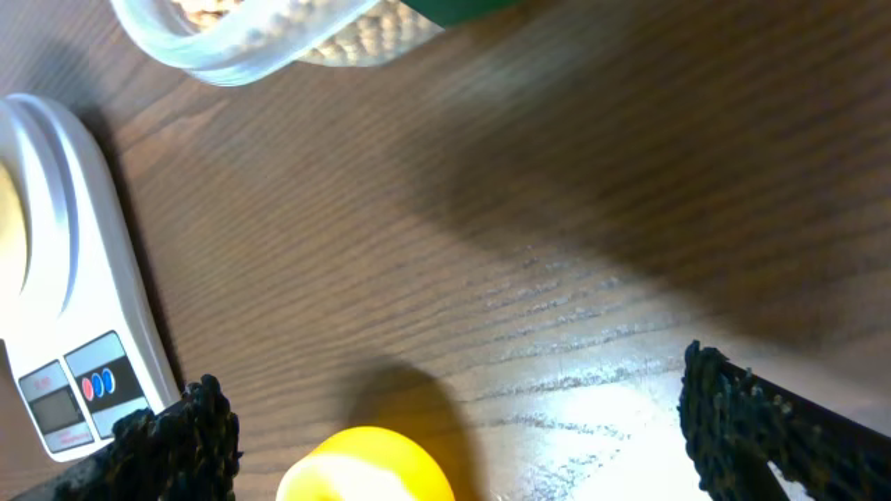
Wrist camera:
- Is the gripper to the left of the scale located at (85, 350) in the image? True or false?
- False
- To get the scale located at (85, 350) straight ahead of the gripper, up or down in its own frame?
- It's down.
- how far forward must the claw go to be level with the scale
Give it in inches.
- 5.2 inches ahead.
